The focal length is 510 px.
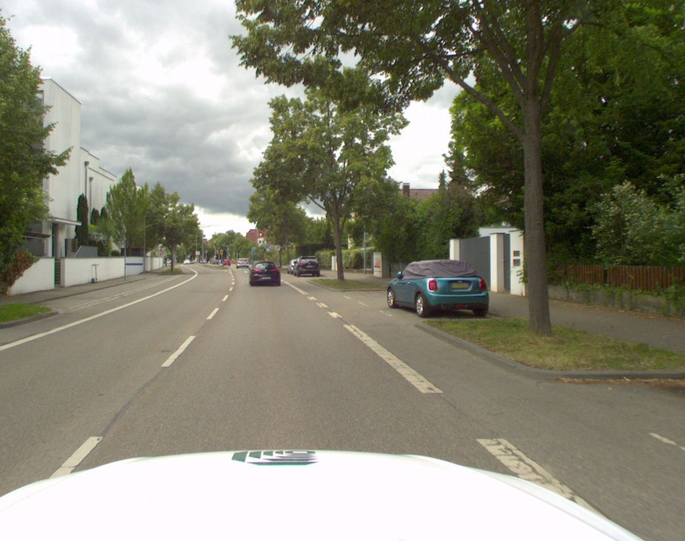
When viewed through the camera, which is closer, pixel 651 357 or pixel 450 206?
pixel 651 357

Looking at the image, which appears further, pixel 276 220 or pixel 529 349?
pixel 276 220

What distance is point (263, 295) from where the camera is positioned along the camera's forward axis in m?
21.3

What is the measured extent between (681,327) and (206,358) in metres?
8.72

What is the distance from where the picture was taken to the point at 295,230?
54.9m

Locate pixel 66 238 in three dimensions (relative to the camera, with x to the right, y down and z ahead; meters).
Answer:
(-19.32, -2.22, 33.10)

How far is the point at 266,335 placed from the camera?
1019 cm

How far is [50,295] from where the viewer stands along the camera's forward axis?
2089cm

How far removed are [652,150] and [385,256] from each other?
58.1 ft

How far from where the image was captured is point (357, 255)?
135 feet

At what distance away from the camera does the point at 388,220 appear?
27.3 metres

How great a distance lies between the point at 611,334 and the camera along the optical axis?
32.0ft

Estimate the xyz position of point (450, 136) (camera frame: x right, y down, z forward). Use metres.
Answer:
(3.28, -4.23, 16.88)

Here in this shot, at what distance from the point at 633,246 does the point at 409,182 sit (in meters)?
51.6

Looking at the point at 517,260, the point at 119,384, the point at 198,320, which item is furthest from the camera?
the point at 517,260

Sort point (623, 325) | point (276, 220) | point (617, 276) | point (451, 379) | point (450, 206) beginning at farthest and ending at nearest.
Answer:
point (276, 220), point (450, 206), point (617, 276), point (623, 325), point (451, 379)

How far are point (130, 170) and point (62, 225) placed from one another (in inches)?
726

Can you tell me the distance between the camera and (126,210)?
48.0 metres

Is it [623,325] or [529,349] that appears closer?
[529,349]

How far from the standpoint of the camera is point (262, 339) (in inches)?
381

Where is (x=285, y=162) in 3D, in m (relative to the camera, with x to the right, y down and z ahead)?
(-3.15, -5.59, 26.52)

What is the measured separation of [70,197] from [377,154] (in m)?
22.5

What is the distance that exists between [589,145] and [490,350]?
32.8ft
